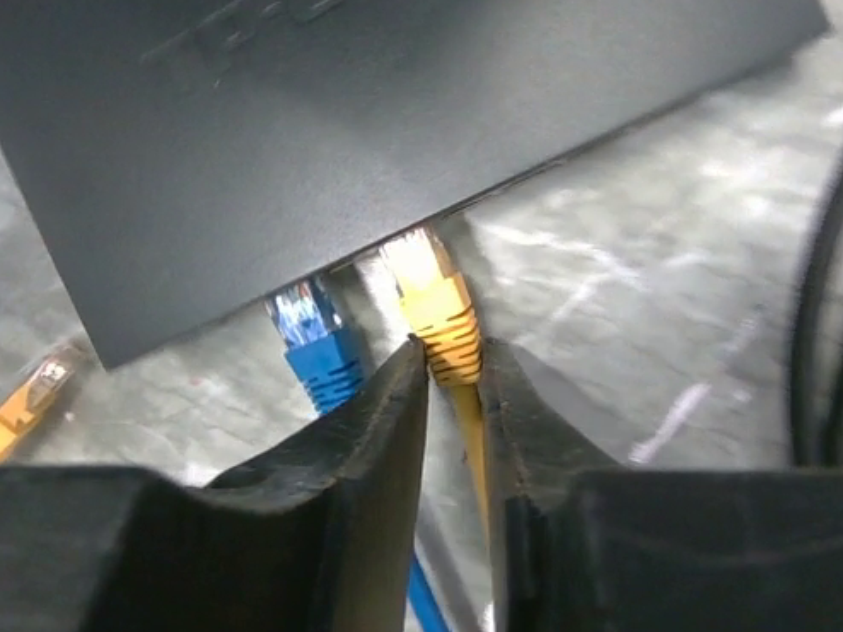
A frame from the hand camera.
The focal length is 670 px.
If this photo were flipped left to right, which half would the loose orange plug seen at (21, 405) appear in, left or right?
right
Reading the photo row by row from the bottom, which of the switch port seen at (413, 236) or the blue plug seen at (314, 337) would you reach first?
the blue plug
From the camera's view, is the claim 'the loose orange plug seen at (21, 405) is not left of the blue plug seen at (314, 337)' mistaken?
yes
